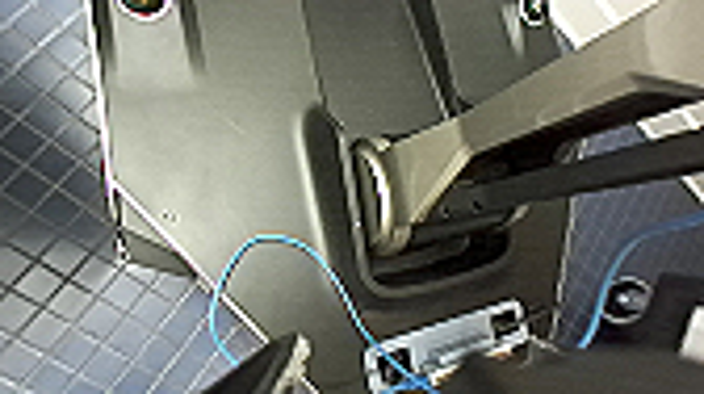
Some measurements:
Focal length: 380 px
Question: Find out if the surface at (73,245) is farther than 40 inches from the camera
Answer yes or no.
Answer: No

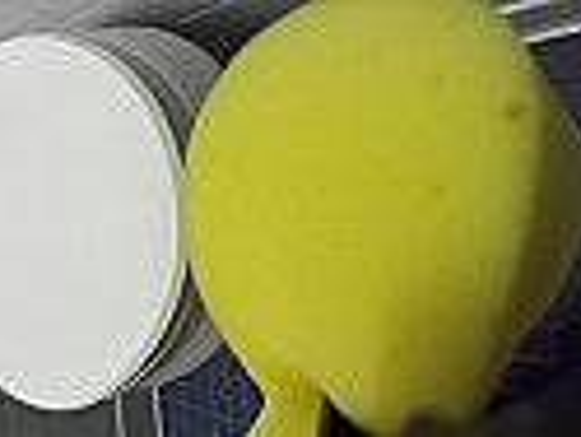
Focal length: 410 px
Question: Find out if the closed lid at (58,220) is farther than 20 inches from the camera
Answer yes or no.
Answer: No

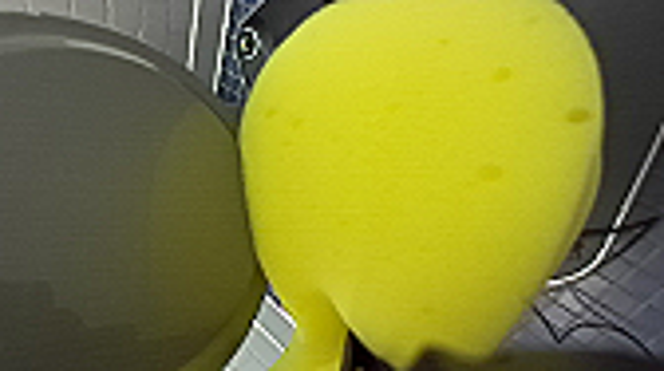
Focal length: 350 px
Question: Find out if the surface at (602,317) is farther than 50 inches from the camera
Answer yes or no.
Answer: No

